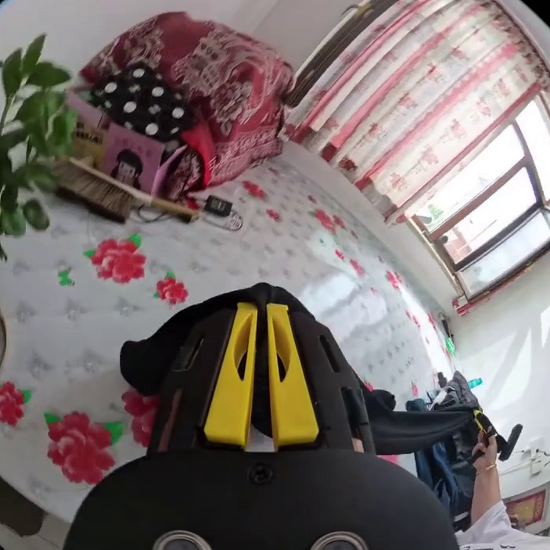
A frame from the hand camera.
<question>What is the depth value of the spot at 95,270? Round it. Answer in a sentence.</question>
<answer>I'd say 46 cm.</answer>
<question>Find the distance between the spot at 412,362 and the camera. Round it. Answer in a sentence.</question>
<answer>It's 124 cm away.</answer>
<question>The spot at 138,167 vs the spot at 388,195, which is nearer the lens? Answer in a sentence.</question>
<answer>The spot at 138,167 is the nearer one.</answer>
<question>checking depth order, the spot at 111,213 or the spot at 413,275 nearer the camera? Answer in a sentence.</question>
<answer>The spot at 111,213 is the nearer one.</answer>
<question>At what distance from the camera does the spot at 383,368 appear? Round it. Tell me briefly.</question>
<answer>Estimated at 98 cm.</answer>
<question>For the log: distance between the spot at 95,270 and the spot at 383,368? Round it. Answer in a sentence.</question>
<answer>I'd say 125 cm.</answer>
